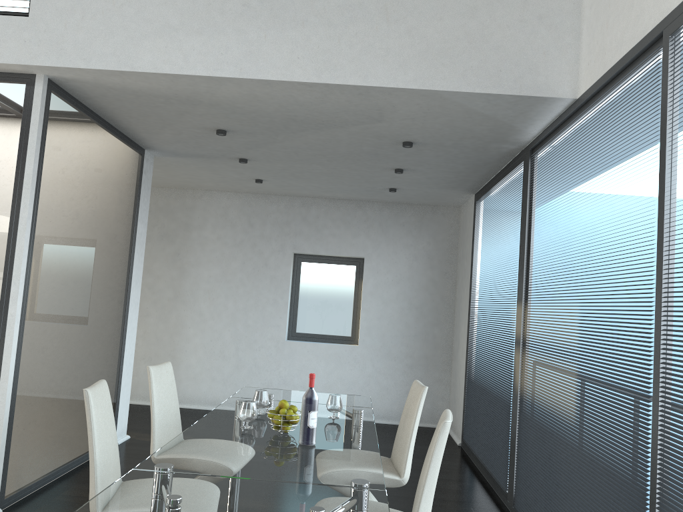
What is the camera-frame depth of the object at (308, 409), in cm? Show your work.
Edges: (312, 373), (306, 445)
Actual span parallel to the image plane ~ 34.0 cm
Span in the image = sqrt((312 - 306)**2 + (445 - 373)**2) = 72 px
Focal length ~ 590 px
Depth = focal length * actual span / span in the image = 590 * 34.0 / 72 = 278.6 cm
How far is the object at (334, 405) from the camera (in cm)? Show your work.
Edges: (332, 393), (335, 419)
Actual span parallel to the image plane ~ 15.0 cm
Span in the image = sqrt((335 - 332)**2 + (419 - 393)**2) = 26 px
Depth = focal length * actual span / span in the image = 590 * 15.0 / 26 = 340.4 cm
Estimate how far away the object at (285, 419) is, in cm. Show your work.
Edges: (267, 416), (300, 416)
Actual span parallel to the image plane ~ 16.1 cm
Span in the image = 300 - 267 = 33 px
Depth = focal length * actual span / span in the image = 590 * 16.1 / 33 = 287.8 cm
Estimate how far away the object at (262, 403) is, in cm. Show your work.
Edges: (261, 389), (261, 414)
Actual span parallel to the image plane ~ 14.4 cm
Span in the image = 414 - 389 = 25 px
Depth = focal length * actual span / span in the image = 590 * 14.4 / 25 = 339.8 cm
